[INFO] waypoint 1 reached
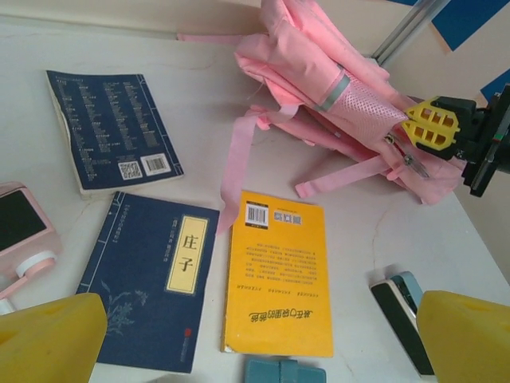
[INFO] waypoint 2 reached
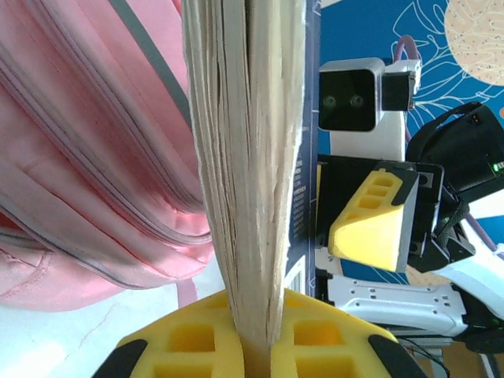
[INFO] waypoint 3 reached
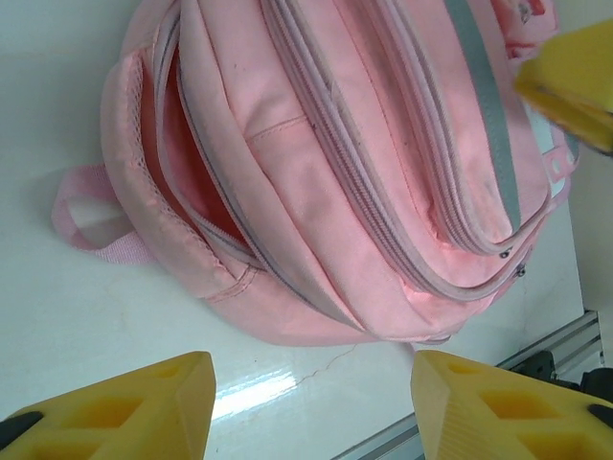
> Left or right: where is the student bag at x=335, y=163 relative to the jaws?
right
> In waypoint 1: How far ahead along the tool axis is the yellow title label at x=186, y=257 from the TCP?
9 in
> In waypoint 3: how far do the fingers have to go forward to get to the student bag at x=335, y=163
4 in
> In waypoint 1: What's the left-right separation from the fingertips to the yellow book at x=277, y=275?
right by 1 in
